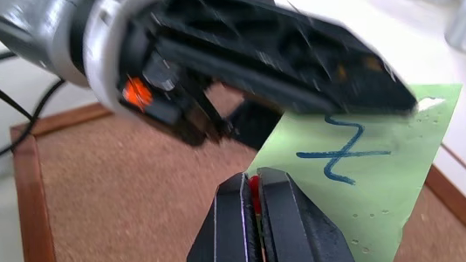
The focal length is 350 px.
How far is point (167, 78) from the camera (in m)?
0.123
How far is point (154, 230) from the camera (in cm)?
23.3
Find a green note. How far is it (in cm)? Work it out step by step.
Pixel: (361, 167)
Edge pixels: (272, 133), (419, 192)
Apparent size = √((419 - 272)² + (192 - 133)²) = 158 px
Physical size ≈ 4.7 cm
Distance = focal length × physical size / apparent size = 350 × 4.7 / 158 = 10.4 cm
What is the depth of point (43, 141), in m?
0.275
